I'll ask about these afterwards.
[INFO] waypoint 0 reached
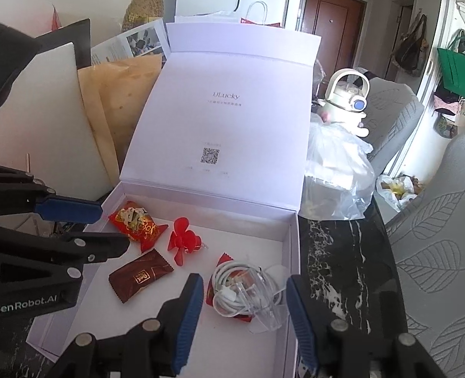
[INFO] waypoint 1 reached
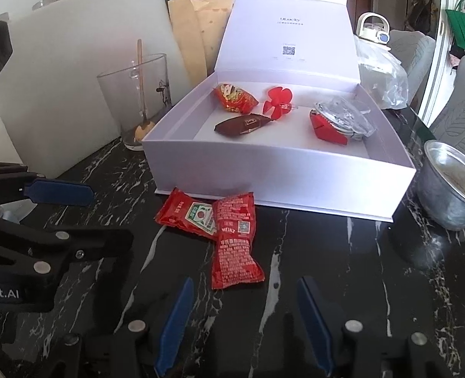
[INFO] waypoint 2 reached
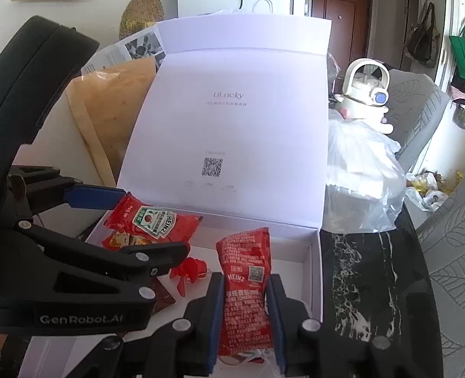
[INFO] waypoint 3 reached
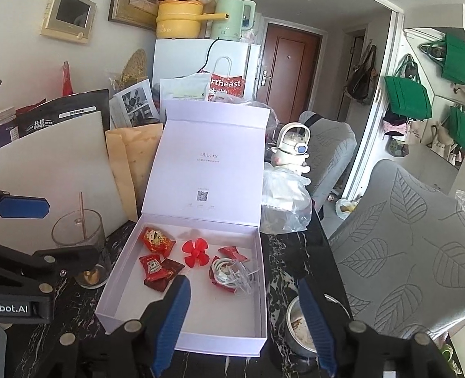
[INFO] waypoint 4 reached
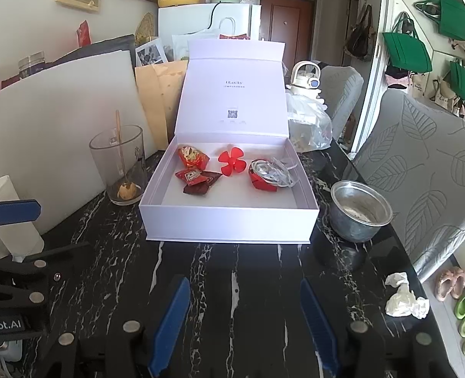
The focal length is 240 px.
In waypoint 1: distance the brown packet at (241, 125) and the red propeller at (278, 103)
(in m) Roughly 0.071 m in a straight line.
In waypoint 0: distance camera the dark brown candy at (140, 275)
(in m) Approximately 0.223 m.
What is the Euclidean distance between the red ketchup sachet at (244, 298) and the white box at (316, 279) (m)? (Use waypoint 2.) The distance is about 0.094 m.
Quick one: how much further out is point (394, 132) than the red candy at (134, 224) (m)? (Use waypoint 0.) It's 0.156 m farther away.
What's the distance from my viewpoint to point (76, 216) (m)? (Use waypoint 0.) It's roughly 0.148 m from the lens.
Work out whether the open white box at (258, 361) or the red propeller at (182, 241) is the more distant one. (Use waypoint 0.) The red propeller is farther.
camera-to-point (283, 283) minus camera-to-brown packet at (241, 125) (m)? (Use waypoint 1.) -0.130 m.
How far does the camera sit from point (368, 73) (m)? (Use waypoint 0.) Maybe 0.656 m.
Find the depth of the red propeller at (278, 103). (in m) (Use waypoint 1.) The depth is 0.302 m.
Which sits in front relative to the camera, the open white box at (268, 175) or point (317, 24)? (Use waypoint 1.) Looks like the open white box at (268, 175).
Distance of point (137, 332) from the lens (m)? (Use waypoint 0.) Depth: 0.066 m.
